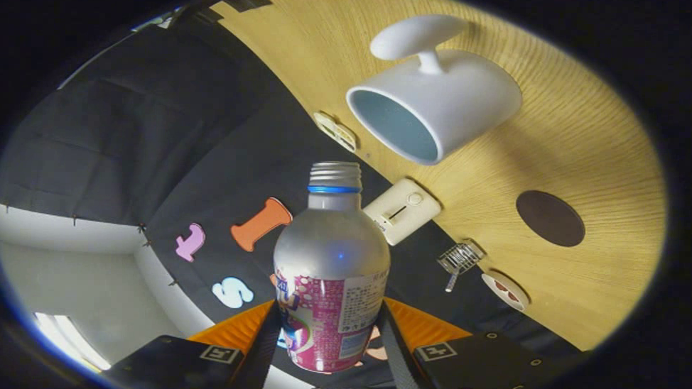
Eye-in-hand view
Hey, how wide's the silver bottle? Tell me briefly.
My estimate is 5.8 centimetres.
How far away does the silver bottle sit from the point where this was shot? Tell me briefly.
That's 10.1 centimetres.
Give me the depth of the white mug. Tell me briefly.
8.2 centimetres, roughly.
